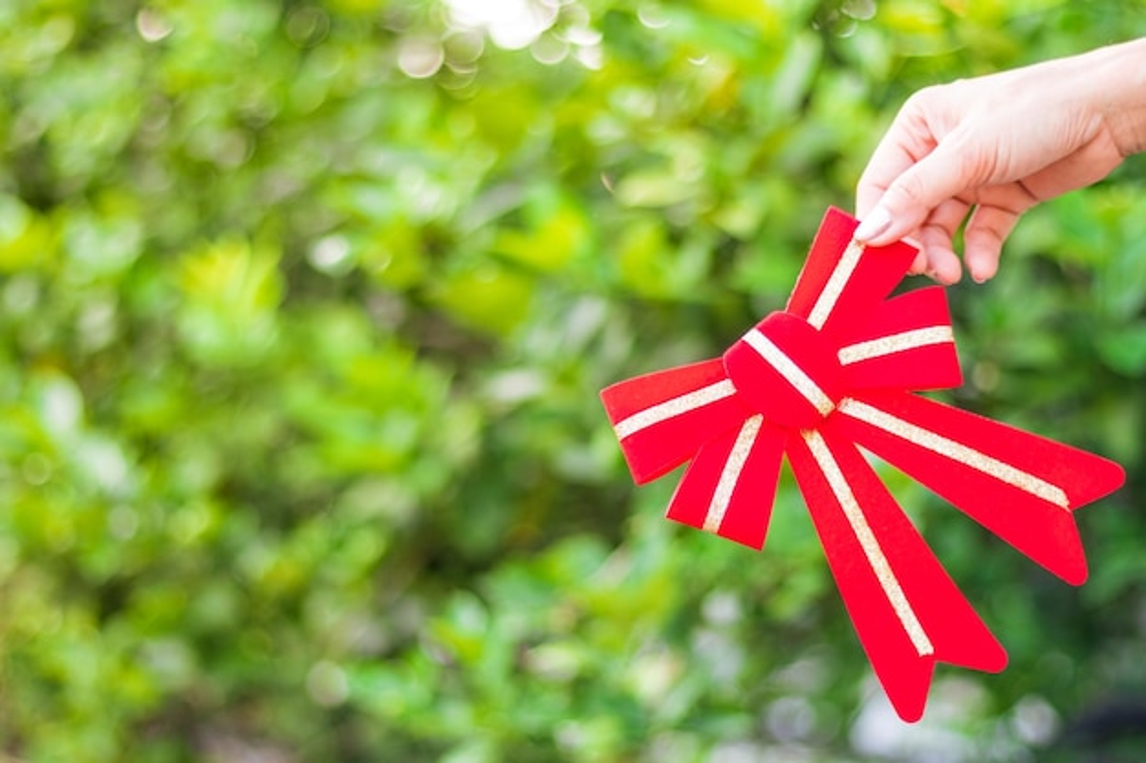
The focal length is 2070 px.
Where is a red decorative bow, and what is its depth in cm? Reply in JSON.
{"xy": [821, 432], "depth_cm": 94.2}
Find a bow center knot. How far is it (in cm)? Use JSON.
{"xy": [786, 372], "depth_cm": 92.5}
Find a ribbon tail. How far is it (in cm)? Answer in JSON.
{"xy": [886, 575], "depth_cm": 93.4}
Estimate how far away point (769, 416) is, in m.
0.932
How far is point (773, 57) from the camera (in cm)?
136.6
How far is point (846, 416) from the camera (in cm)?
94.3
